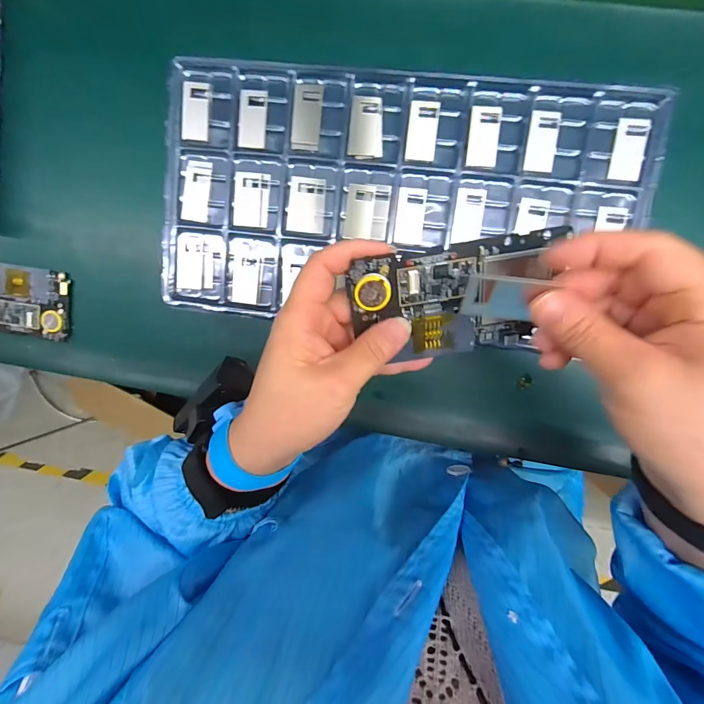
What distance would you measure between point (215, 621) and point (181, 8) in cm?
43.8

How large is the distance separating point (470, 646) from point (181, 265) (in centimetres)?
34.2

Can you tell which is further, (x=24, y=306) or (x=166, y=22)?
(x=24, y=306)

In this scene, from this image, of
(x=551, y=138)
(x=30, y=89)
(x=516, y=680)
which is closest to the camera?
(x=516, y=680)

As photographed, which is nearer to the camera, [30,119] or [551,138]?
[551,138]

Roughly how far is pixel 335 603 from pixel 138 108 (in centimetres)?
40.8

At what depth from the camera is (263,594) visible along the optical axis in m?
0.20

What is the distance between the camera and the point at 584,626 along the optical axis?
186 millimetres

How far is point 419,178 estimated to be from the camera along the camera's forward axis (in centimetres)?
30.3

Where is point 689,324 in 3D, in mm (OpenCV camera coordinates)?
(130, -11, 144)

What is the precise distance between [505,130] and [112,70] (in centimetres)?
33.3

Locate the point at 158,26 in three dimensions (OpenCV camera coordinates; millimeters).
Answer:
(-160, -269, 309)

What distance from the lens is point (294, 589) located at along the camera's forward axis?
0.675 ft

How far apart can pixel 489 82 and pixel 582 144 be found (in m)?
0.09

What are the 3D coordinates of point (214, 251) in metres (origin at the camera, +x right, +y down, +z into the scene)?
(-0.122, -0.089, 0.331)

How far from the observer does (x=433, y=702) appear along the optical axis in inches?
6.89

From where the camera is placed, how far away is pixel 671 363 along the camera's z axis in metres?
0.15

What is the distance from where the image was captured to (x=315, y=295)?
0.649 feet

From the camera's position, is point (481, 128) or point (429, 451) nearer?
point (481, 128)

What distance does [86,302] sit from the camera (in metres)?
0.35

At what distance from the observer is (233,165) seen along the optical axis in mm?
316

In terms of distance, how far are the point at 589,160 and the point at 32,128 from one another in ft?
1.56

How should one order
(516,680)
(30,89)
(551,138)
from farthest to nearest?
(30,89), (551,138), (516,680)
